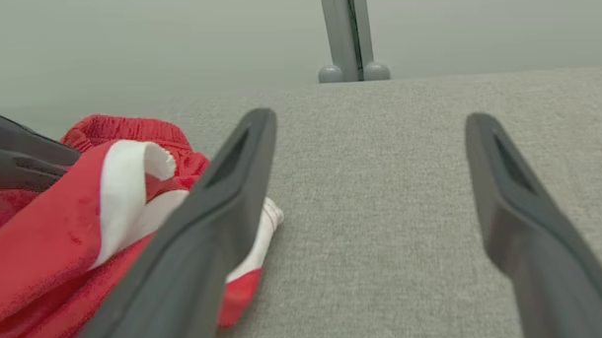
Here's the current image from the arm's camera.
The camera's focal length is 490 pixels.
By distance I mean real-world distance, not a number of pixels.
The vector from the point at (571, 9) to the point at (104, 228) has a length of 62.7 cm.
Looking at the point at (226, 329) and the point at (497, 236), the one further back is the point at (226, 329).
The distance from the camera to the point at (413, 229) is 25.9 cm.
